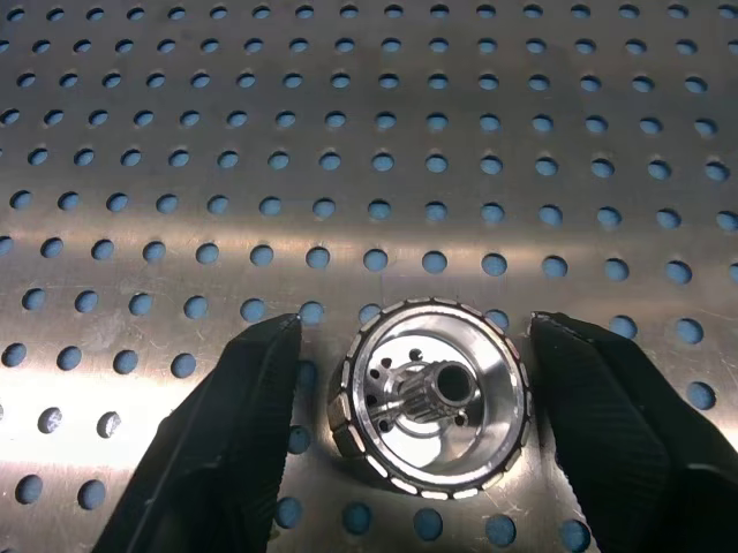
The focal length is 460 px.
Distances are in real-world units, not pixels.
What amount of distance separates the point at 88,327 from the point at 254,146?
0.231 ft

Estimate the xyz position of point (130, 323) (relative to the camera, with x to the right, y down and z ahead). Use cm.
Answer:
(-6.1, 1.2, 11.8)

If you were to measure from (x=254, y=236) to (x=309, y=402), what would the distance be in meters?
0.049

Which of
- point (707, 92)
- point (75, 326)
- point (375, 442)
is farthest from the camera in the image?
point (707, 92)

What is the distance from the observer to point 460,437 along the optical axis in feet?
0.303

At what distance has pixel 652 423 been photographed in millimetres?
63

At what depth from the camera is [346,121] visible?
0.145 m

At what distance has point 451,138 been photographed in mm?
140

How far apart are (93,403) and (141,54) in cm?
12.4

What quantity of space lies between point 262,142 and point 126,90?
2.21 inches

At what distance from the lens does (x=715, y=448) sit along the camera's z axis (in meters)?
0.059

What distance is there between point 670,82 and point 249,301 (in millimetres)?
152

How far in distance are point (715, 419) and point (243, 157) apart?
0.470ft

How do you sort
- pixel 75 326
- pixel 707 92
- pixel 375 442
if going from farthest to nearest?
1. pixel 707 92
2. pixel 75 326
3. pixel 375 442

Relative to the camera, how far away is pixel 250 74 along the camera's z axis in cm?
15.6

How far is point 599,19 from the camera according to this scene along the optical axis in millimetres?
161

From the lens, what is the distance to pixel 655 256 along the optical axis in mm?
122

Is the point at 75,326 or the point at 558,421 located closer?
the point at 558,421

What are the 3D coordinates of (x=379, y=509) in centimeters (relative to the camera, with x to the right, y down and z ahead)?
(0.3, 5.2, 10.0)

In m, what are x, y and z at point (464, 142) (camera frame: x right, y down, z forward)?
(0.031, -0.042, 0.140)

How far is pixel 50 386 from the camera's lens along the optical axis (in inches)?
4.43

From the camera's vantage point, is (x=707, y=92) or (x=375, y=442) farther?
(x=707, y=92)

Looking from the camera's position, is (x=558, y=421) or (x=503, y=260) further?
(x=503, y=260)
